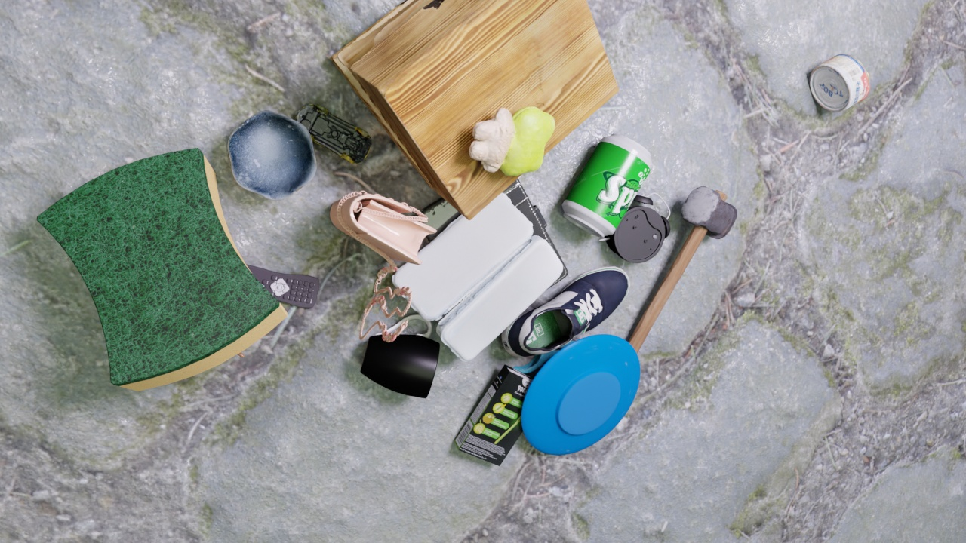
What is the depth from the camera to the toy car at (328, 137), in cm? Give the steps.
Edge pixels: (297, 111), (367, 154)
True size parallel to the image plane ≈ 11.0 cm
Size in pixels = √((367 - 297)² + (154 - 111)²) = 82 px
Focal length ≈ 690 px
Depth = focal length × true size / size in pixels = 690 × 11.0 / 82 = 92.6 cm
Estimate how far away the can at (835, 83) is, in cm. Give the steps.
Edge pixels: (813, 97), (864, 67)
True size parallel to the image plane ≈ 9.6 cm
Size in pixels = √((864 - 813)² + (97 - 67)²) = 59 px
Depth = focal length × true size / size in pixels = 690 × 9.6 / 59 = 112.3 cm
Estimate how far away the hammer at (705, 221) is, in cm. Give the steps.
Edge pixels: (730, 204), (627, 340)
True size parallel to the image plane ≈ 27.5 cm
Size in pixels = √((730 - 627)² + (340 - 204)²) = 171 px
Depth = focal length × true size / size in pixels = 690 × 27.5 / 171 = 111.0 cm
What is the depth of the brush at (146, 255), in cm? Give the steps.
Edge pixels: (114, 168), (207, 370)
True size parallel to the image plane ≈ 26.5 cm
Size in pixels = √((207 - 114)² + (370 - 168)²) = 222 px
Depth = focal length × true size / size in pixels = 690 × 26.5 / 222 = 82.4 cm
